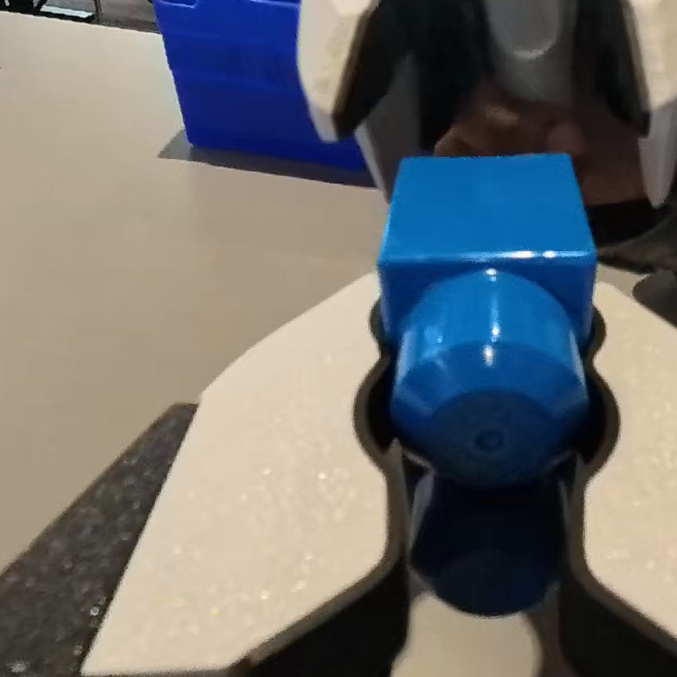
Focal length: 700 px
Question: What is the depth value of the spot at (248, 67), in cm? Just the number.
Answer: 45.9

Question: Can you see whether the spot at (17, 336) or the spot at (214, 389) is farther from the camera?
Answer: spot at (17, 336)

Question: Which is farther out, the spot at (597, 541) or the spot at (428, 221)?
Answer: spot at (428, 221)

Question: How far does the spot at (648, 586) lie from the point of view of this shot, in cm? Just the number.
Answer: 6.5

Question: What's the camera's distance to the spot at (127, 35), in cm? Just the number.
Answer: 70.6

